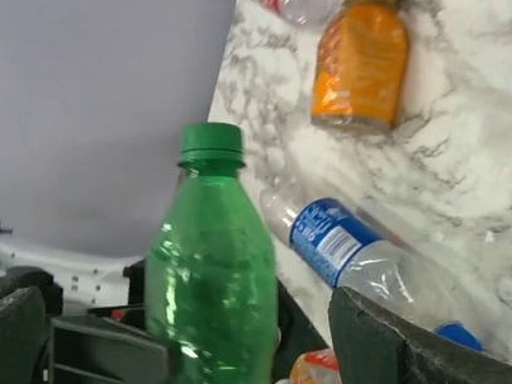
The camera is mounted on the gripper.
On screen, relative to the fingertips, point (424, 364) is lower.
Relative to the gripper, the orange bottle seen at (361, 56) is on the right.
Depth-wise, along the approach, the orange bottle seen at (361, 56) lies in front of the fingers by 0.255 m.
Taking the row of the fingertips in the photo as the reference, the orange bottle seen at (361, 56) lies above it.
